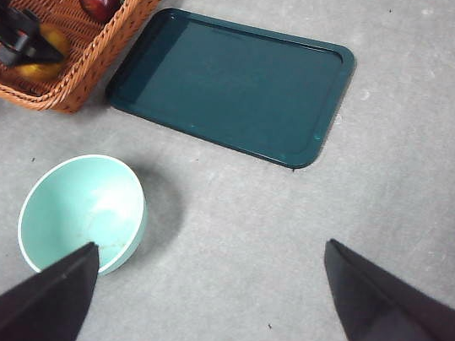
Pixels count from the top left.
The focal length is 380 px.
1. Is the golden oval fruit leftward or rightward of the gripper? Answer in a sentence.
With respect to the fingers, the golden oval fruit is located on the left.
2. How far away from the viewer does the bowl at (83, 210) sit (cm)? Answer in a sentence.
The estimated depth of the bowl from the camera is 40.8 cm.
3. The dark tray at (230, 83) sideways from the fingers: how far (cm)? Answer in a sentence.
To be in line with the dark tray, the fingertips should slide 2.2 cm to the right.
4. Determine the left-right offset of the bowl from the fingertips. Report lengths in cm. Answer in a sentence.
Seen from the wrist camera, the bowl is offset from the fingertips by 13.8 cm to the left.
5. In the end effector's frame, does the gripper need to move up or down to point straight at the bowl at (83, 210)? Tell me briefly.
Move the gripper down.
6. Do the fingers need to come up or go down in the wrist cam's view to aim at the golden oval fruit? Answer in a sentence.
To line up on the golden oval fruit, the camera view shows the gripper should go up.
